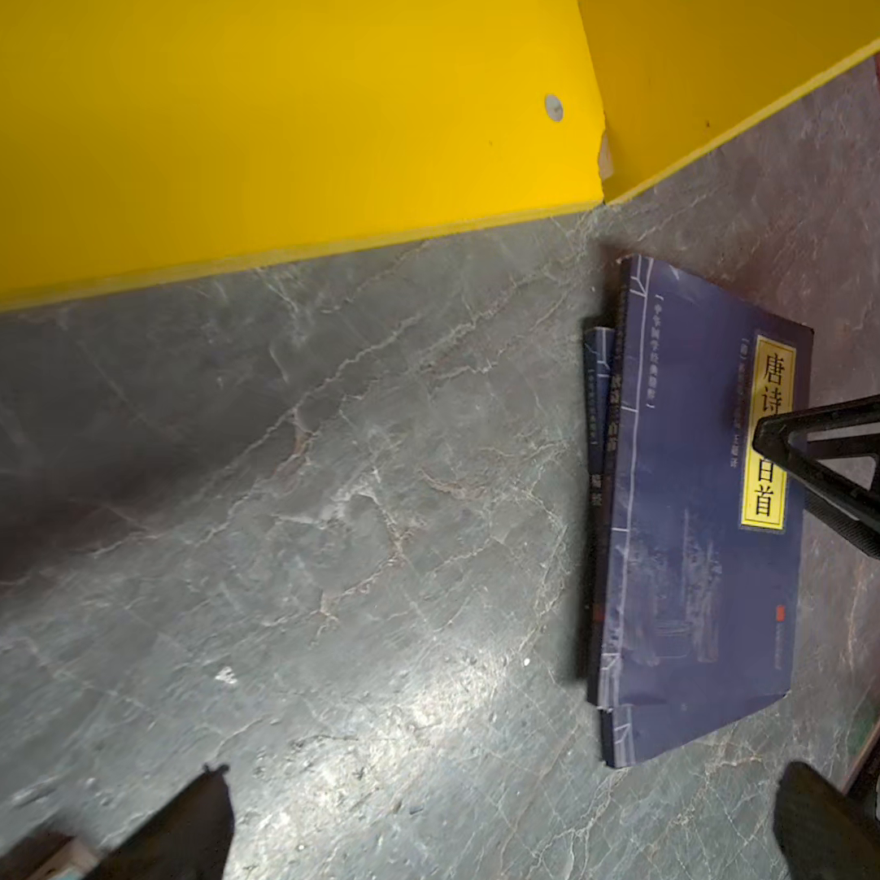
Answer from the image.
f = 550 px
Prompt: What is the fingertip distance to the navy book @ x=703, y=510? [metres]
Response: Roughly 0.198 metres.

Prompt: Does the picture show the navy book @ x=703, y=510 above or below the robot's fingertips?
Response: Above.

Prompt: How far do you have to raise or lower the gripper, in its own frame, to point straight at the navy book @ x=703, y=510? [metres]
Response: 0.040 metres down.

